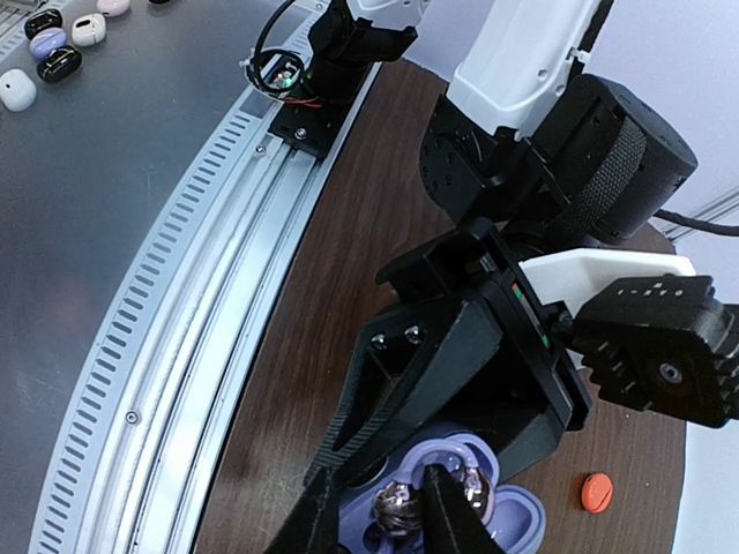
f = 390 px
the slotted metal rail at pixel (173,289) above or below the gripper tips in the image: above
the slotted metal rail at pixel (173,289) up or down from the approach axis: down
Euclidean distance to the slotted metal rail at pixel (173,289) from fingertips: 0.270 m
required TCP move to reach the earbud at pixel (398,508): right 0.005 m; down 0.005 m; back 0.004 m
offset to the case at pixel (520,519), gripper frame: right 0.039 m; down 0.012 m; back 0.008 m
